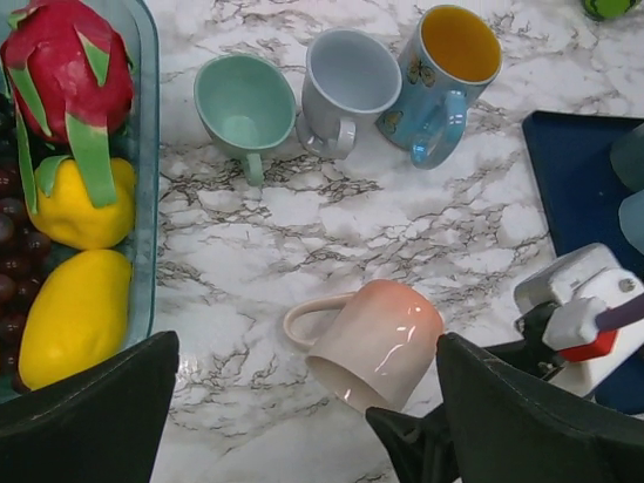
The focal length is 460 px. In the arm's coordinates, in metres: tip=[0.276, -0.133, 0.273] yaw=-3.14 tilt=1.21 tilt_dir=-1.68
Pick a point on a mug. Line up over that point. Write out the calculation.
Mug: pixel (373, 356)
Going straight down, the gripper lands at: (232, 401)
Offset right in the picture ~ 0.091 m
Offset up in the picture ~ 0.027 m
Picture right, in the arm's axes = (cos(yaw), sin(yaw)) = (cos(-3.14), sin(-3.14)) = (-1.000, -0.002)
Picture up, in the arm's axes = (-sin(yaw), cos(yaw)) = (0.002, -1.000)
Move = offset right * picture right + offset up * picture up = 0.091 * (-1.000, -0.002) + 0.027 * (0.002, -1.000) = (-0.091, -0.027) m
New position = tip + move = (0.276, -0.133) + (-0.091, -0.027) = (0.185, -0.160) m
Distance to move = sqrt((-0.091)**2 + (-0.027)**2) = 0.095 m
Lined up before the move (within 0.02 m)? 0.095 >= 0.02, so no
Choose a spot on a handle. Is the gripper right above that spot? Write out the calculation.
Handle: pixel (446, 120)
Going straight down, the gripper lands at: (232, 401)
Offset right in the picture ~ 0.161 m
Offset up in the picture ~ 0.238 m
Picture right, in the arm's axes = (cos(yaw), sin(yaw)) = (cos(-3.14), sin(-3.14)) = (-1.000, -0.002)
Picture up, in the arm's axes = (-sin(yaw), cos(yaw)) = (0.002, -1.000)
Move = offset right * picture right + offset up * picture up = 0.161 * (-1.000, -0.002) + 0.238 * (0.002, -1.000) = (-0.161, -0.238) m
New position = tip + move = (0.276, -0.133) + (-0.161, -0.238) = (0.115, -0.371) m
Distance to move = sqrt((-0.161)**2 + (-0.238)**2) = 0.287 m
Lined up (within 0.02 m)? 0.287 >= 0.02, so no
